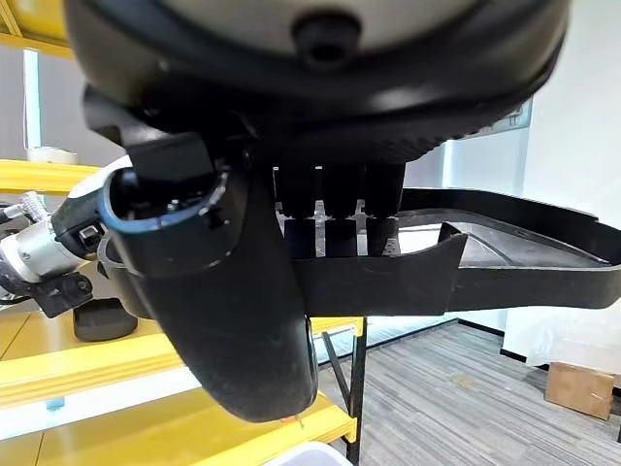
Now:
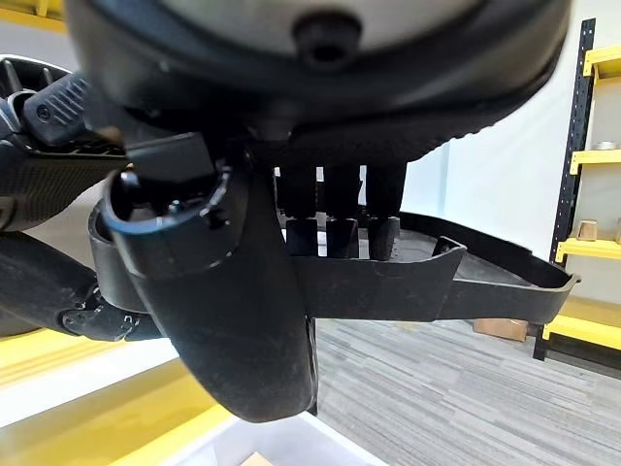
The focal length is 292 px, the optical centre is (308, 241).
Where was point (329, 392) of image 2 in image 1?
[372, 444]
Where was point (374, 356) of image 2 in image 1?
[424, 412]
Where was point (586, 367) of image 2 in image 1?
out of view
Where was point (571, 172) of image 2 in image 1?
out of view
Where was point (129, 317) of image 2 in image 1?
hidden
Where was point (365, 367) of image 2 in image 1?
[414, 423]
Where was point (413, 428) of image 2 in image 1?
out of view
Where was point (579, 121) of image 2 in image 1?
out of view
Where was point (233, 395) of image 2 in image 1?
on the gripper
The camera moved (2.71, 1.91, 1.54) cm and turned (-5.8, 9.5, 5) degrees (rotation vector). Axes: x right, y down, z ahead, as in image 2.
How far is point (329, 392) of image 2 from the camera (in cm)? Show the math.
In image 1: (372, 444)
Lens distortion: small
Corrected for the turn = (372, 444) rotated by (5.8, -9.5, -5) degrees = (335, 395)
Shift in x = 335 − 329 = 6 px, too small to triangulate
Depth by eye ≈ 115.9 cm
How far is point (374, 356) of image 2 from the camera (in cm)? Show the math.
In image 1: (424, 412)
Lens distortion: small
Corrected for the turn = (424, 412) rotated by (5.8, -9.5, -5) degrees = (378, 359)
Shift in x = 378 − 374 = 4 px, too small to triangulate
Depth by eye ≈ 134.9 cm
